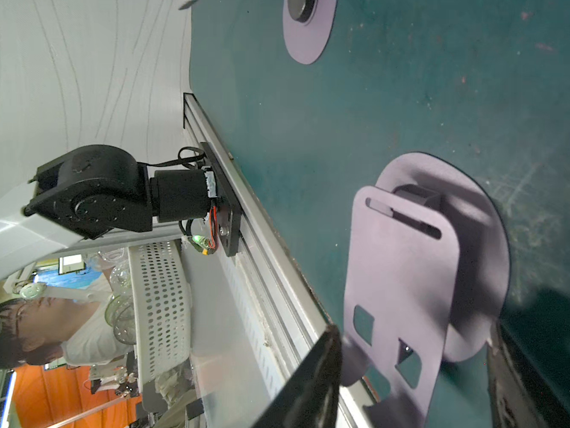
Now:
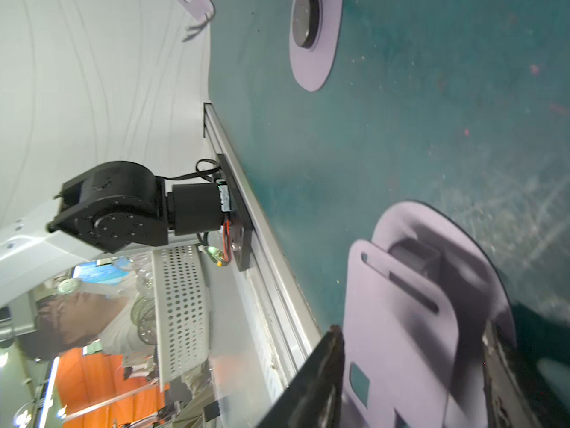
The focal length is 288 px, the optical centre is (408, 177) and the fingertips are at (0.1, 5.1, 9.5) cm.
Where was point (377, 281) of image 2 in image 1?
[381, 221]
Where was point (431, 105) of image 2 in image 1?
[430, 61]
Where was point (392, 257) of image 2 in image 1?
[395, 195]
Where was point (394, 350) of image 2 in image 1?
[397, 284]
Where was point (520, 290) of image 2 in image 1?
[513, 213]
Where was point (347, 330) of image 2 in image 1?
[350, 276]
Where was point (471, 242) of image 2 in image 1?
[468, 179]
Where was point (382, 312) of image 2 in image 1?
[385, 251]
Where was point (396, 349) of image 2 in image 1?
[399, 283]
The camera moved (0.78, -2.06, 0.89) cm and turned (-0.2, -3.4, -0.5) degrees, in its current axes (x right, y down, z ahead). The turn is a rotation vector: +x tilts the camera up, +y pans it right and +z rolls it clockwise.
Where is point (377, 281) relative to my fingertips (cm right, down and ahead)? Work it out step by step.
Match in image 1: (381, 221)
Lens distortion: small
With the camera's turn undone = (381, 221) rotated by (0.2, 3.4, 0.5) degrees = (398, 220)
Disparity in y = 220 - 281 = -61 px
Pixels from centre = 220 - 177 = 43 px
Depth = (focal length * move down - pixels from centre * move ahead) / disparity = (288 * (-2.06) - 43 * 0.89) / (-61) = (-593.28 - 38.27) / (-61) = -631.55 / (-61) = 10.4 cm
Right of the camera: about -1.1 cm
Down from the camera: about 3.5 cm
Offset = (right, down, depth) - fingertips = (-1.1, 3.5, 10.4) - (0.1, 5.1, 9.5) = (-1.2, -1.6, 0.9) cm
Between the fingers? maybe
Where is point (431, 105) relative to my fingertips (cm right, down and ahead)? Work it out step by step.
Match in image 1: (430, 61)
Lens distortion: small, but non-square pixels can throw off triangulation
Estimated depth: about 11.6 cm
Right of the camera: about 0.9 cm
Down from the camera: about -2.7 cm
Offset = (right, down, depth) - fingertips = (0.9, -2.7, 11.6) - (0.1, 5.1, 9.5) = (0.8, -7.8, 2.1) cm
Between the fingers? no
